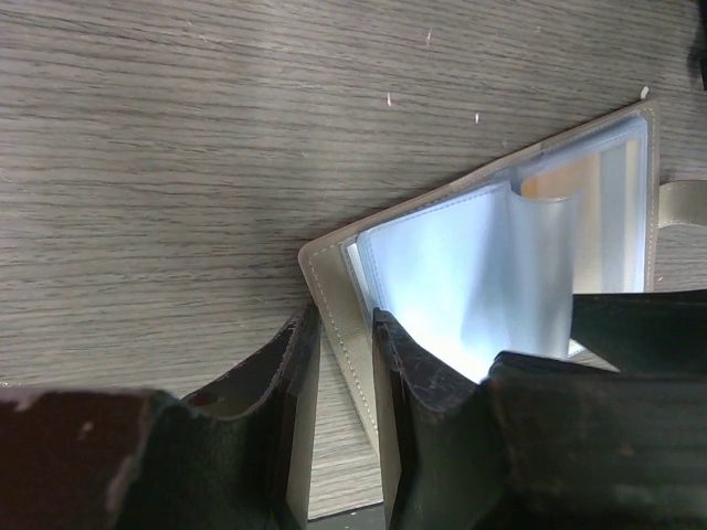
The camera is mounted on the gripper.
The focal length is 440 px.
how far in front of the tool tip is the strap at pixel (683, 198), along the approach
1: 12.3 centimeters 2: 6.6 centimeters
2
If the gripper were to line up with the strap at pixel (683, 198), would it shift left or right?
1: right 2: left
1
